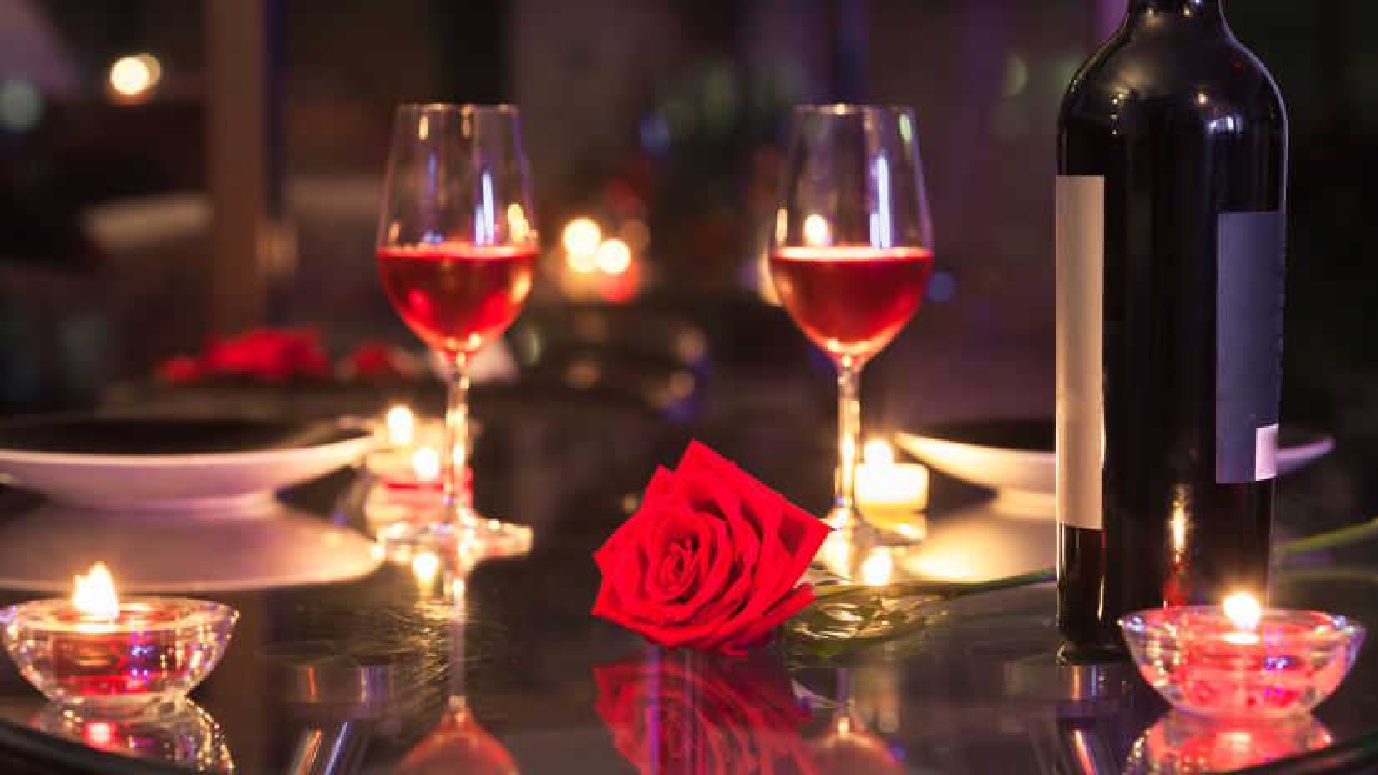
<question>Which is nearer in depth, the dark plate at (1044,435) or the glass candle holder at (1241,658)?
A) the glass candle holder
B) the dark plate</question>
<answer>A</answer>
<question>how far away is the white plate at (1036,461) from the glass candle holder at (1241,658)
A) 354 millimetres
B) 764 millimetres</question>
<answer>A</answer>
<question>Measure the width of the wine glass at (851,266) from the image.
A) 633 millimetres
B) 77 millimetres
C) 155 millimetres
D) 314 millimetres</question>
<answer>B</answer>
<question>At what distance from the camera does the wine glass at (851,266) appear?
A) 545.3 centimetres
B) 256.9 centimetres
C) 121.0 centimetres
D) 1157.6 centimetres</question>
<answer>C</answer>
